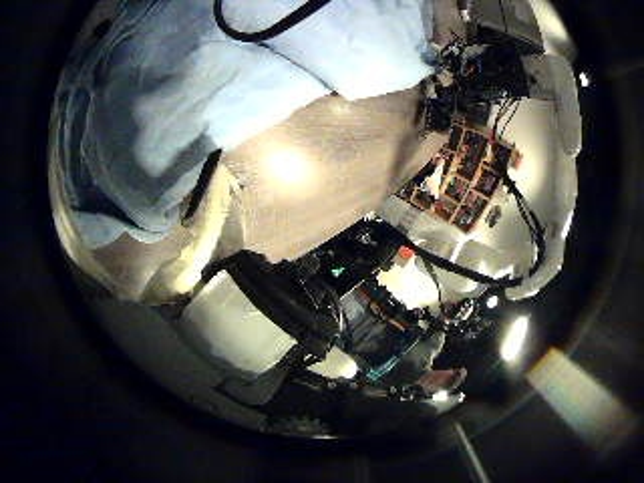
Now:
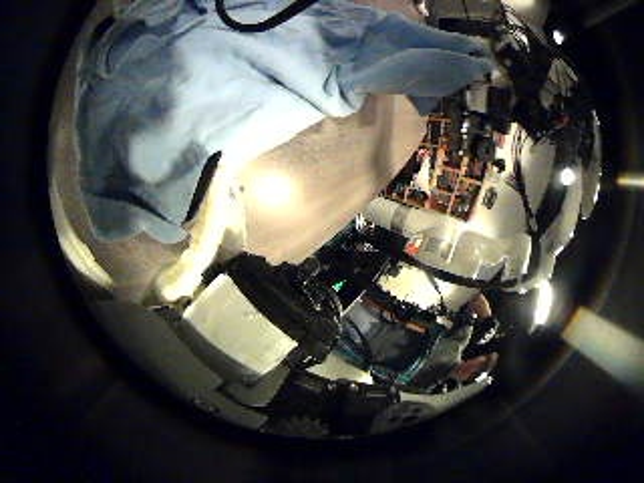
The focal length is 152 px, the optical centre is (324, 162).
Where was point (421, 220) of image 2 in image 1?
[427, 223]
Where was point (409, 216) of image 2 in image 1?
[418, 218]
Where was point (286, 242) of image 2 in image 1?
[306, 227]
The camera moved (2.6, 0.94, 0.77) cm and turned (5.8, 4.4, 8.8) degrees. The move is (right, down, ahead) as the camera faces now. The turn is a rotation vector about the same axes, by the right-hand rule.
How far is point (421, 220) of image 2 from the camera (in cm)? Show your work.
Same point in image 1: (427, 223)
Lens distortion: too large to triangulate
Estimated depth ≈ 38.4 cm
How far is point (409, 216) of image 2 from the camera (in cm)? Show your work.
Same point in image 1: (418, 218)
Lens distortion: too large to triangulate
Estimated depth ≈ 40.9 cm
